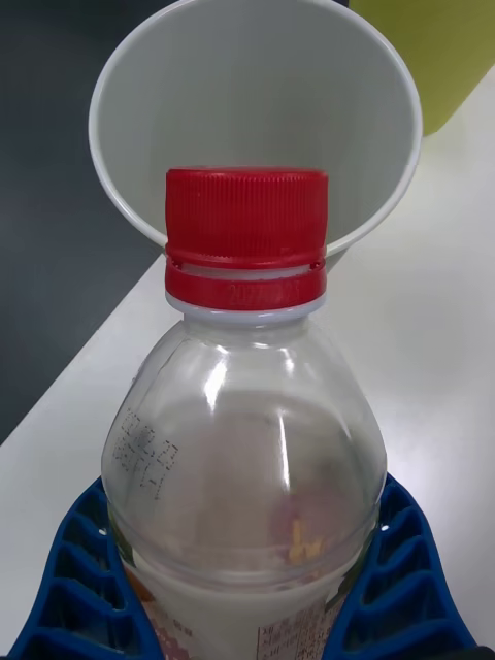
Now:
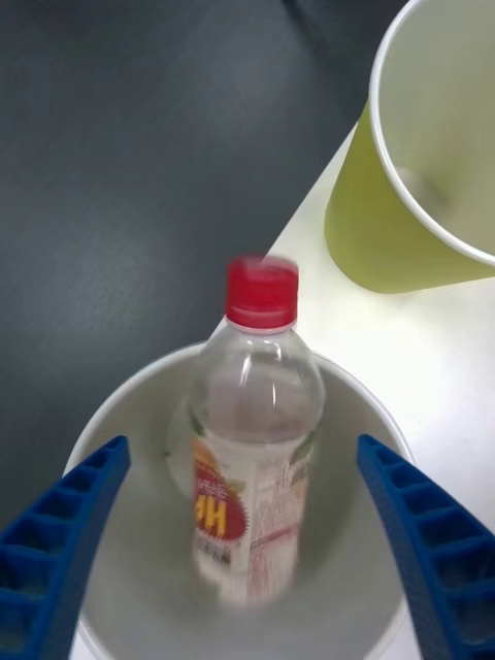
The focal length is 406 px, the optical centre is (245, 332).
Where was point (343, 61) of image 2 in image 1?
out of view
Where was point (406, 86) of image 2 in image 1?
out of view
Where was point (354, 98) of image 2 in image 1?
out of view
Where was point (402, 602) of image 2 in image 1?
[402, 178]
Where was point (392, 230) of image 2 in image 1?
out of view
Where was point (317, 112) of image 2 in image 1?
out of view
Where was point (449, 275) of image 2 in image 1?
[445, 14]
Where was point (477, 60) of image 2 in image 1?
out of view
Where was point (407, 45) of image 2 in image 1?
out of view
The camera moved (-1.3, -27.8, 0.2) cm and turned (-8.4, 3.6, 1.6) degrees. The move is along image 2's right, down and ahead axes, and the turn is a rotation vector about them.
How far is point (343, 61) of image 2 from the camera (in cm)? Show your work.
In image 1: out of view, so can't triangulate
Depth ≈ 49.0 cm
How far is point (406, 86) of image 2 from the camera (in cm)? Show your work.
In image 1: out of view, so can't triangulate
Depth ≈ 32.9 cm
